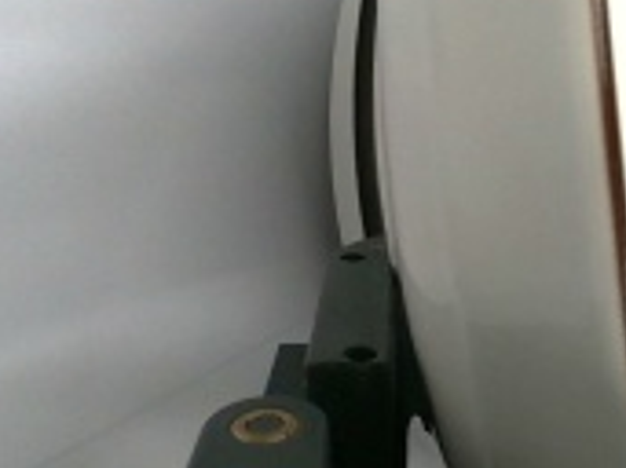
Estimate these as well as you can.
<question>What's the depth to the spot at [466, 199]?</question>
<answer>6.5 cm</answer>
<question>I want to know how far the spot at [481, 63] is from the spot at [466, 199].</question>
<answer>1.1 cm</answer>
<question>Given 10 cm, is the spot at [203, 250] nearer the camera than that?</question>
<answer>no</answer>
